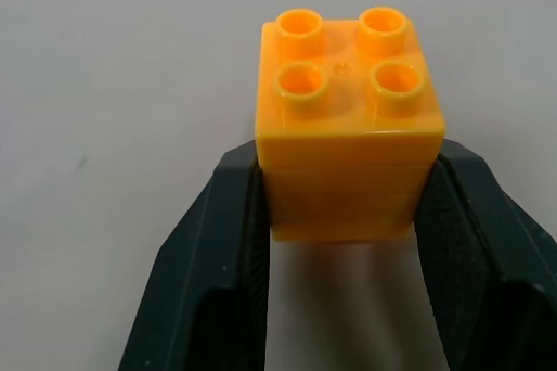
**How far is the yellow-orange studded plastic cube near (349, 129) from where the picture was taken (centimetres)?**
Approximately 7 centimetres.

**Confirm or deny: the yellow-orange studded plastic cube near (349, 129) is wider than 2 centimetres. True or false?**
True.

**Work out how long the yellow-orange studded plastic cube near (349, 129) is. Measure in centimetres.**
Around 5 centimetres, longest side.

